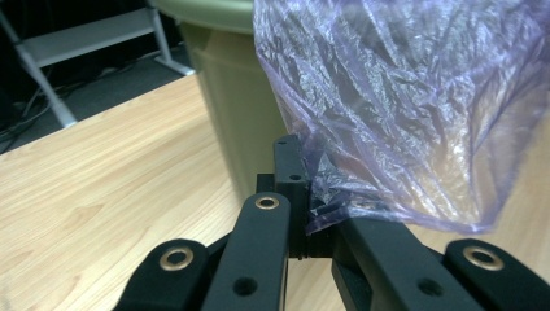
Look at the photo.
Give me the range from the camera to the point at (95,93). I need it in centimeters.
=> 178
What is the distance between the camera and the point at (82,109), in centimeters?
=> 164
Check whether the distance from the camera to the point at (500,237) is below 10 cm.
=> no
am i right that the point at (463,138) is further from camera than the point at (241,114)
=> no
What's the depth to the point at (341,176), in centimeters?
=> 8
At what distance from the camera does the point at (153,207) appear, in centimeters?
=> 29
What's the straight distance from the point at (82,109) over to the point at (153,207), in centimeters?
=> 172
